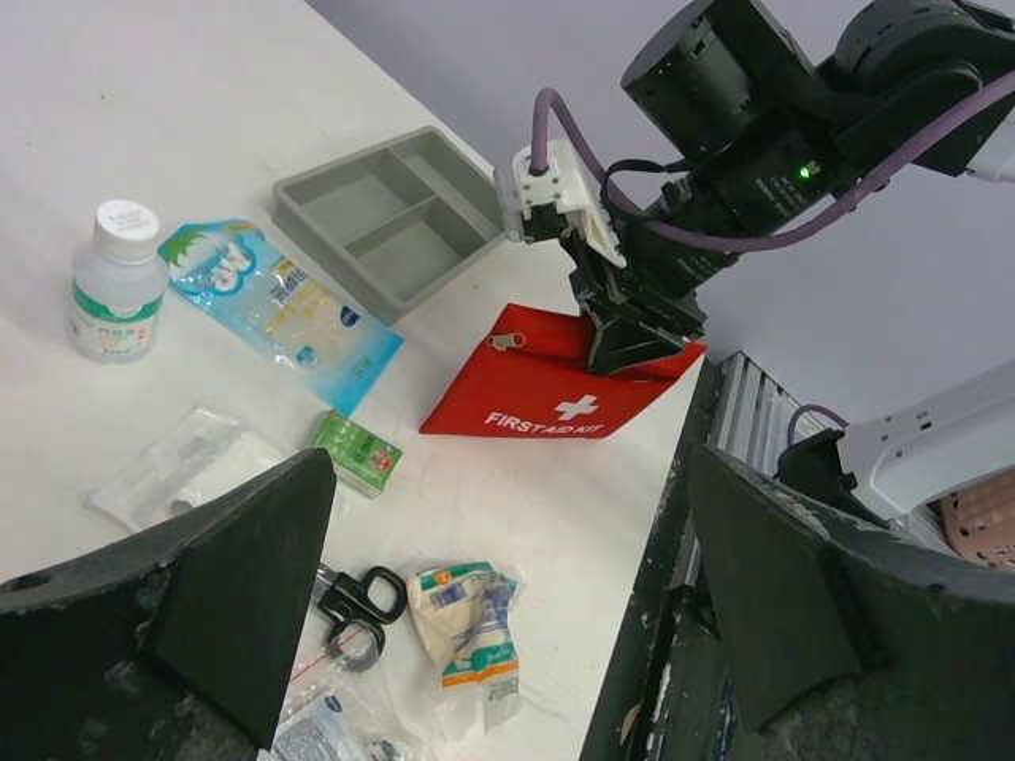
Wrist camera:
To carry something from the red first-aid pouch over to the blue packet near 227,268, which direction in the camera image does the arm travel, right or left? Format: JSON
Answer:
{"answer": "left"}
Would the test x < width / 2 evaluate to true for the white bottle near 121,276? Format: JSON
Answer:
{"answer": "yes"}
If the photo were cut vertically halfway between the white bottle near 121,276 and the printed plastic packet near 460,603, would the white bottle near 121,276 be on the left or right piece? Format: JSON
Answer:
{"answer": "left"}
If the blue packet near 227,268 is tapped gently on its left side as the camera sees it, so it shifts a bit, are the printed plastic packet near 460,603 and the blue packet near 227,268 closer together or further apart afterwards? Format: JSON
Answer:
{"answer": "closer together"}
When handing tools across in bottom-to-top image order, which of the red first-aid pouch or the printed plastic packet near 460,603 passes over last? Format: JSON
Answer:
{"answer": "the red first-aid pouch"}
